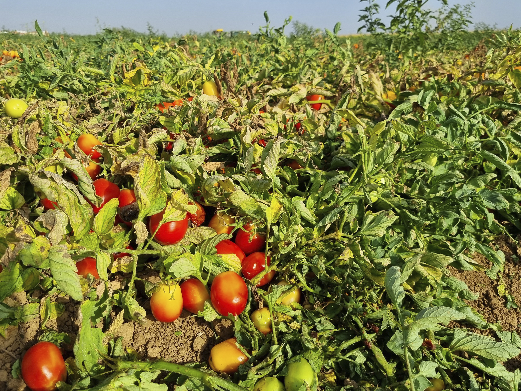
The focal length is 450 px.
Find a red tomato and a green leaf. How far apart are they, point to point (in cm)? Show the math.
Red tomato: at (228, 293), depth ≈ 65.6 cm
Green leaf: at (149, 188), depth ≈ 64.1 cm
Offset in the image plane ≈ 19.0 cm
Depth offset = 65.6 - 64.1 = 1.5 cm
Distance = √(offset in the image plane² + depth offset²) = √(19.0² + 1.5²) = 19.1 cm
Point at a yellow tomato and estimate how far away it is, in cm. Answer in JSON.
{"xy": [227, 357], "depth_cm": 62.9}
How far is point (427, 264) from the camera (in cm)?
69.3
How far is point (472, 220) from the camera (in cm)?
84.6
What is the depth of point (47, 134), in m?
0.832
